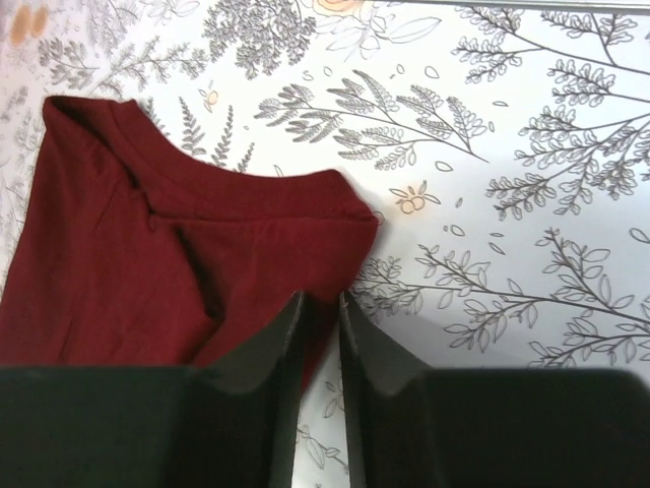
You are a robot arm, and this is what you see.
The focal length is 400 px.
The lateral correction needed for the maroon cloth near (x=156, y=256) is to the left.
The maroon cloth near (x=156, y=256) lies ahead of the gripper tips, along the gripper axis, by 4 centimetres.
